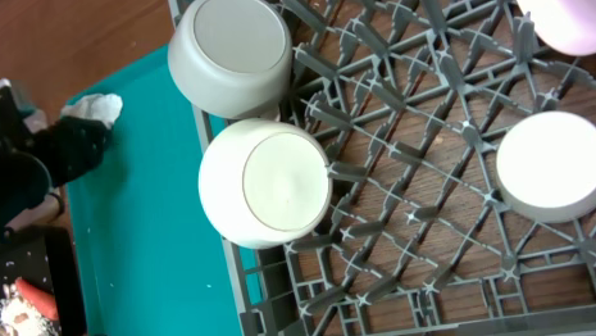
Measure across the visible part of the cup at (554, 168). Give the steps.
True span ≈ 7.0 cm
Opposite edges: (554, 112), (554, 222)
Span in the image = 222 - 112 = 110 px
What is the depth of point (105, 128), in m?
0.566
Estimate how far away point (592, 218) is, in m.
0.317
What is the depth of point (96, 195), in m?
0.598
